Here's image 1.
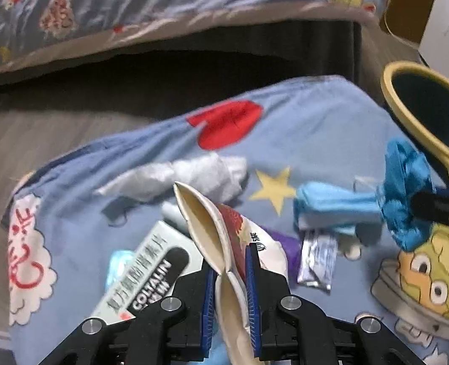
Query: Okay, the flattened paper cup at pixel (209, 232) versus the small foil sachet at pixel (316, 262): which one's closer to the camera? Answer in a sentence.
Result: Between the small foil sachet at pixel (316, 262) and the flattened paper cup at pixel (209, 232), the nearer to the camera turns out to be the flattened paper cup.
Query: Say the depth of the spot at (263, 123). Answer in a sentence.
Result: In camera coordinates, the spot at (263, 123) has a depth of 30.2 centimeters.
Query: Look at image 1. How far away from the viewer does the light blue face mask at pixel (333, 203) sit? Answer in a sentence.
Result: From the lens, the light blue face mask at pixel (333, 203) is about 20.6 centimeters away.
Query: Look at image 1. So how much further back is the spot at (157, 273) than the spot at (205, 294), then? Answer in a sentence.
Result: Taking the spot at (205, 294) as the reference, the spot at (157, 273) is farther away by 10.3 centimeters.
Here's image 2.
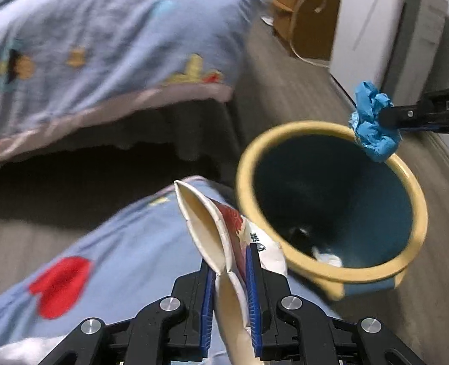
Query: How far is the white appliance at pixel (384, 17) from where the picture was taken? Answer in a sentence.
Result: The photo places the white appliance at pixel (384, 17) at a depth of 56.8 centimeters.
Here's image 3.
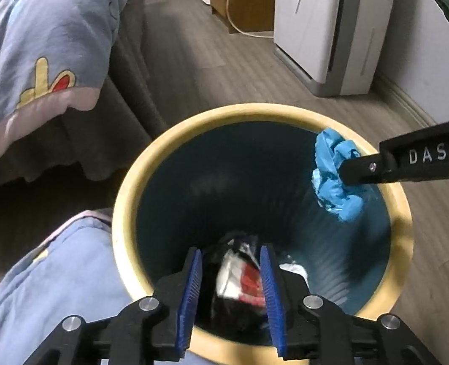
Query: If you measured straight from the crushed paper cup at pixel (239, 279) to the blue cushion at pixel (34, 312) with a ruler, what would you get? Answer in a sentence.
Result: The blue cushion at pixel (34, 312) lies at a distance from the crushed paper cup at pixel (239, 279) of about 24.4 centimeters.
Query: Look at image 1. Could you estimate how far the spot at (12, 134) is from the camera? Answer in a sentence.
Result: From where the picture was taken, the spot at (12, 134) is about 70.3 centimeters away.
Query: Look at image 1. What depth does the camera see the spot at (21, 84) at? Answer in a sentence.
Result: The spot at (21, 84) appears at a camera distance of 88.5 centimeters.
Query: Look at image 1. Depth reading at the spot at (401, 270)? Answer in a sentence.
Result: The camera is separated from the spot at (401, 270) by 19.6 centimeters.
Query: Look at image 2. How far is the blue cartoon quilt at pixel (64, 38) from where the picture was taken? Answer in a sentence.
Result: As far as I can tell, the blue cartoon quilt at pixel (64, 38) is 35.4 centimeters from the camera.
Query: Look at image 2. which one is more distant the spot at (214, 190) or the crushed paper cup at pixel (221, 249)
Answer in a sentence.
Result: Comparing the spot at (214, 190) with the crushed paper cup at pixel (221, 249), the object at greater depth is the spot at (214, 190).
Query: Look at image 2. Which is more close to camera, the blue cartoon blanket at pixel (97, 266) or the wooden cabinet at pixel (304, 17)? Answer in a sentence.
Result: Between the blue cartoon blanket at pixel (97, 266) and the wooden cabinet at pixel (304, 17), the lens is nearest to the blue cartoon blanket.
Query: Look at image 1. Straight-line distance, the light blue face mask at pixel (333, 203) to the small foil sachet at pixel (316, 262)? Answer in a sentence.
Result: The Euclidean distance from the light blue face mask at pixel (333, 203) to the small foil sachet at pixel (316, 262) measures 5.2 centimeters.
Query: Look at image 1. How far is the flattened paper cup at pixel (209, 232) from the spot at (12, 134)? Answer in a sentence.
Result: The flattened paper cup at pixel (209, 232) and the spot at (12, 134) sit about 99.4 centimeters from each other.
